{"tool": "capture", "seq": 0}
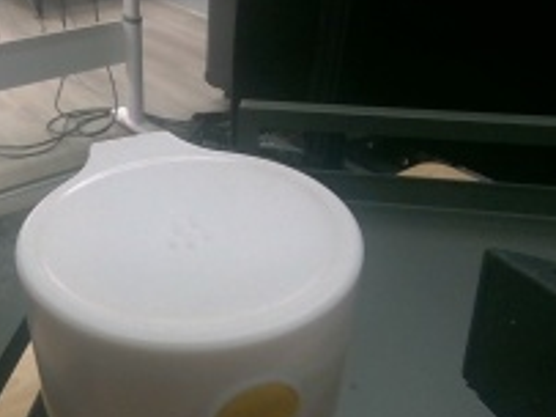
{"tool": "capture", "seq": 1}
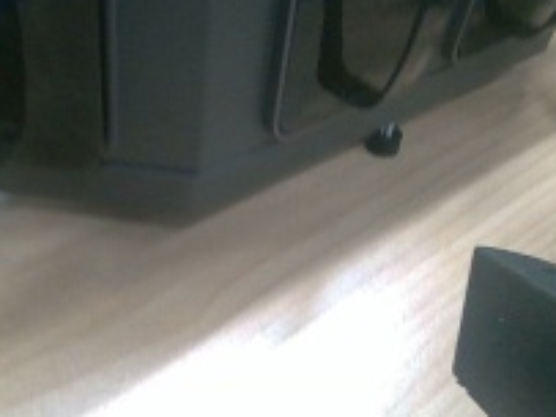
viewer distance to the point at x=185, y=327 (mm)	197
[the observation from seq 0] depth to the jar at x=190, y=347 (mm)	74
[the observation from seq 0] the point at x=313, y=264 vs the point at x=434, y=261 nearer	point at x=313, y=264
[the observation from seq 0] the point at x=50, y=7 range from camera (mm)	3064
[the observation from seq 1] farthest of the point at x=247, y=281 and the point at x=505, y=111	point at x=505, y=111
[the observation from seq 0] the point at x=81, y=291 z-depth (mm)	79
